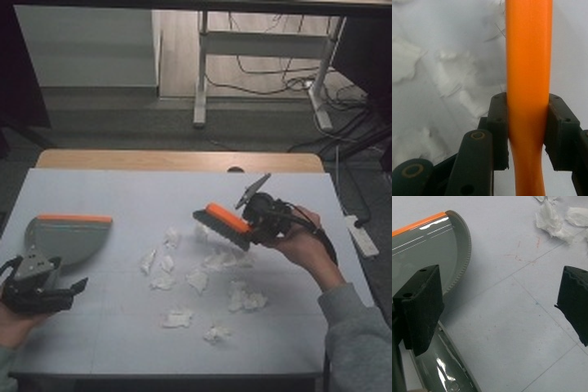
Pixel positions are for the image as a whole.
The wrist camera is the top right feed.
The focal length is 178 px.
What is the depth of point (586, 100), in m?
0.192
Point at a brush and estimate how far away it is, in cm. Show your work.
Position in the image: (528, 61)
Endpoints: (507, 98), (548, 98)
Size in the image = 548 - 507 = 41 px
Actual size ≈ 2.1 cm
Distance = focal length * actual size / size in the image = 178 * 2.1 / 41 = 9.1 cm
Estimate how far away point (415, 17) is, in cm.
17.8
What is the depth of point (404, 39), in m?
0.173
